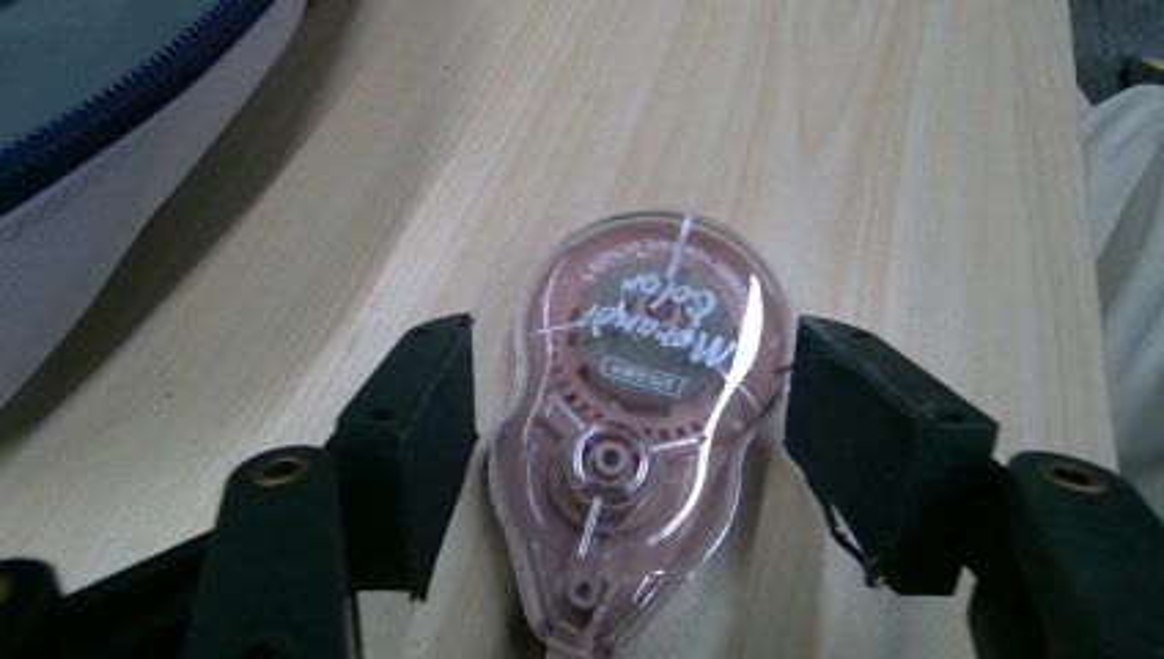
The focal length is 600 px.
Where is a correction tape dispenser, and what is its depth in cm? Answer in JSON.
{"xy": [652, 328], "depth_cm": 9.5}
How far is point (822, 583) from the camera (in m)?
0.104
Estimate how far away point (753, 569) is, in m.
0.105
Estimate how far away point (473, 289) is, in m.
0.132
